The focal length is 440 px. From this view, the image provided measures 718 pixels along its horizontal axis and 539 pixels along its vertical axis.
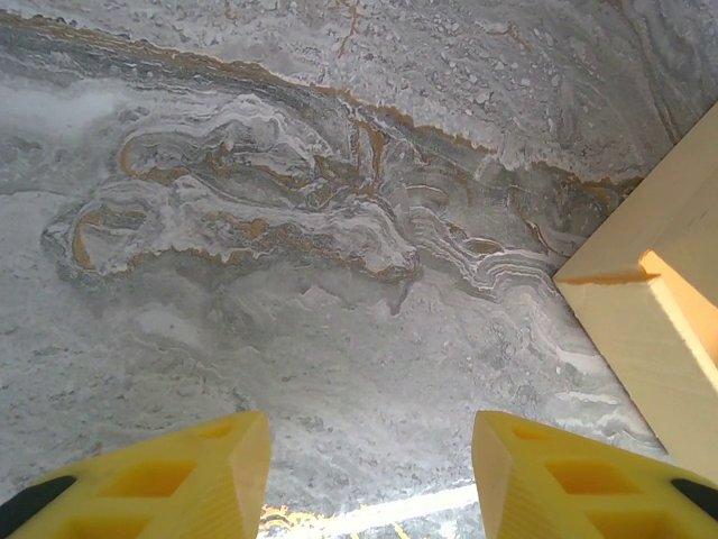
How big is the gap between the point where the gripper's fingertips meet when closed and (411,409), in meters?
0.055

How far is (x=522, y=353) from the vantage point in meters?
0.163

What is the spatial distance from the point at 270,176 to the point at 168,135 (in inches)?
1.19

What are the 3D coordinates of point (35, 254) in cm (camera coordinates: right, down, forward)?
(-8.3, -0.4, 11.0)

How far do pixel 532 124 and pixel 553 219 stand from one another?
0.038 m

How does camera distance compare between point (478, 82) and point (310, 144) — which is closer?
point (310, 144)

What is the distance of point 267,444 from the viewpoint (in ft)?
0.307

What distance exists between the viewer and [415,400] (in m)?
0.146

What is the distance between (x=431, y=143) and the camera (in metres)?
0.154

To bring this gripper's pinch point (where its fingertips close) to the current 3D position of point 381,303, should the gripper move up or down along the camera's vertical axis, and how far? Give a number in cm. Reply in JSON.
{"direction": "up", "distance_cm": 2.4}

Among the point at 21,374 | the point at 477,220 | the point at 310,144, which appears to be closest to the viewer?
the point at 21,374

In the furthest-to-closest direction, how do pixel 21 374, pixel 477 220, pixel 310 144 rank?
pixel 477 220 > pixel 310 144 > pixel 21 374

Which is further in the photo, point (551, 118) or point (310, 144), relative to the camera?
point (551, 118)

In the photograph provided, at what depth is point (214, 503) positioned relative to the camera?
0.064 meters

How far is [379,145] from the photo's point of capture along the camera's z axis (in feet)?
0.482

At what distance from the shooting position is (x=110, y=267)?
116 millimetres

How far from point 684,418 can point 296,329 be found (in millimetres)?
139

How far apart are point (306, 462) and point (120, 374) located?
0.058 meters

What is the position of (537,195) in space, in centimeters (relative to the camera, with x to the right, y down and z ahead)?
(6.7, -2.9, 17.0)

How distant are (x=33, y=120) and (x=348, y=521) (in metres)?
0.143

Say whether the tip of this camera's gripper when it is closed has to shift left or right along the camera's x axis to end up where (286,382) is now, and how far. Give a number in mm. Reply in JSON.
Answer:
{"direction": "left", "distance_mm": 24}

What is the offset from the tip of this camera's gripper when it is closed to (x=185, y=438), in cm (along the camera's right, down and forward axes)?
(-3.3, -0.6, -1.6)

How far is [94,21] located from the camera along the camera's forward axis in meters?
0.118

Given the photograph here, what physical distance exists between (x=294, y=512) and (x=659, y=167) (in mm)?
198

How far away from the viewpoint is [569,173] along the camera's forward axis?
17.7 centimetres

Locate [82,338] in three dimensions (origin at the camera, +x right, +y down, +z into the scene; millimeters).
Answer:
(-73, 18, 113)

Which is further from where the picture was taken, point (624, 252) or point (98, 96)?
point (624, 252)
